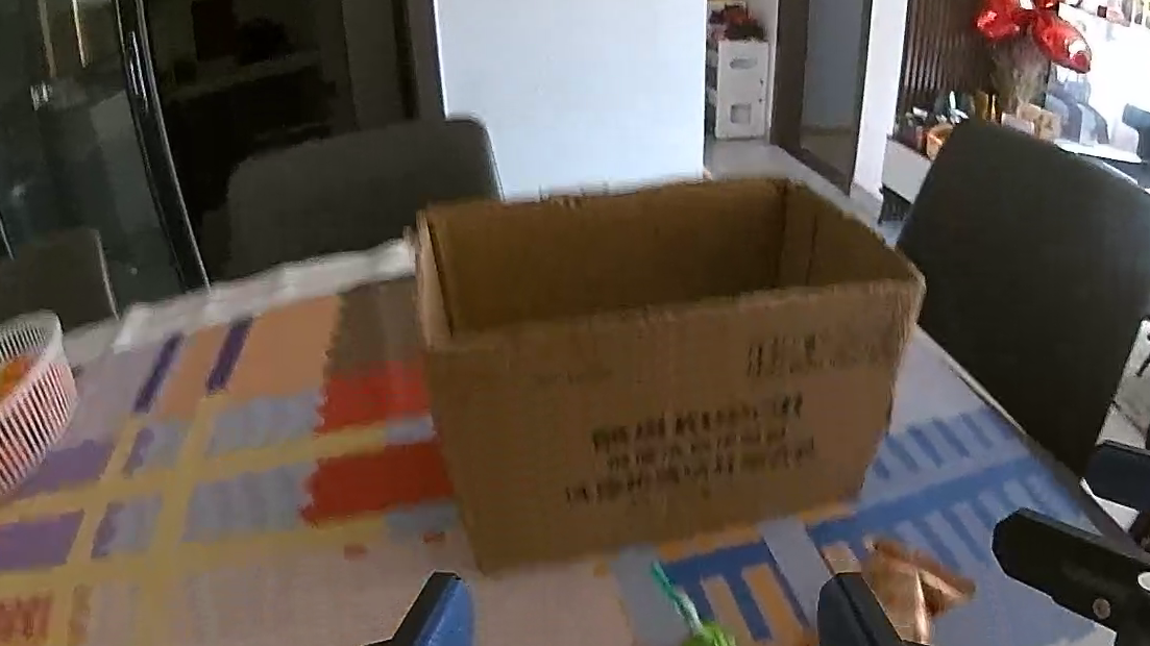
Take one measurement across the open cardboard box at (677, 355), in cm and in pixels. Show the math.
Physical size ≈ 20.8 cm
Opposite edges: (653, 185), (704, 537)
Apparent size = √((704 - 653)² + (537 - 185)²) = 356 px
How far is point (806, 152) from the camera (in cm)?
331.4
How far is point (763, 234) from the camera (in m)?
0.40
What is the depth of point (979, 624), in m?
0.30
